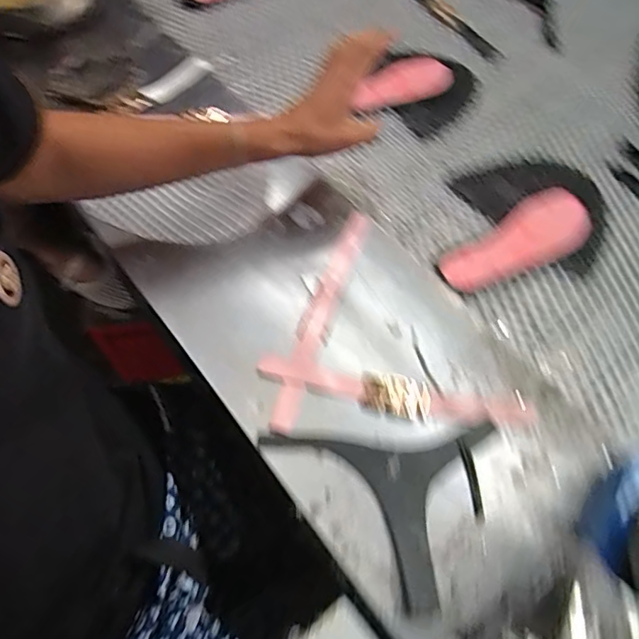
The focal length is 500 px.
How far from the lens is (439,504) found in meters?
0.410

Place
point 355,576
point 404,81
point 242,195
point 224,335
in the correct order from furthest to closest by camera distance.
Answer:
point 404,81, point 242,195, point 224,335, point 355,576

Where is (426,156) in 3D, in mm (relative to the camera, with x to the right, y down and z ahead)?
(139, -210, 643)

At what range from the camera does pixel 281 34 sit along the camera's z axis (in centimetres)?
77.4

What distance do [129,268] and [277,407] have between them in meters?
0.217

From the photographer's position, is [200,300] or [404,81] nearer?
[200,300]

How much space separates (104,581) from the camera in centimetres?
40.5

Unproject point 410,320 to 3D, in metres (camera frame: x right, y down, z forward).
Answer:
(0.090, 0.001, 0.494)

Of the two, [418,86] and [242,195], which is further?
[418,86]

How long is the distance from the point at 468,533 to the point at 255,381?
22.1 centimetres

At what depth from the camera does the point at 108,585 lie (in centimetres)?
41.2

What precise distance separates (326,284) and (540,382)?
22.7 cm

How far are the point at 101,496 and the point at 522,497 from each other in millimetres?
342

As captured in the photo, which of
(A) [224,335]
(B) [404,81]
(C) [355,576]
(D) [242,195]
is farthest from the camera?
(B) [404,81]

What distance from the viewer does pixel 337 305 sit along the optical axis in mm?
502

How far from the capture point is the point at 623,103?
29.40 inches

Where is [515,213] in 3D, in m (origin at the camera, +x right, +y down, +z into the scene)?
(0.234, -0.126, 0.594)

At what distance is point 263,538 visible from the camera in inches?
20.67

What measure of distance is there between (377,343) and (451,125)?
1.218ft

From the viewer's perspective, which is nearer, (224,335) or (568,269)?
(224,335)

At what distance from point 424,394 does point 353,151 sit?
0.331 meters

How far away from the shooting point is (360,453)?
428 mm

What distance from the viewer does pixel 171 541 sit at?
0.477 metres
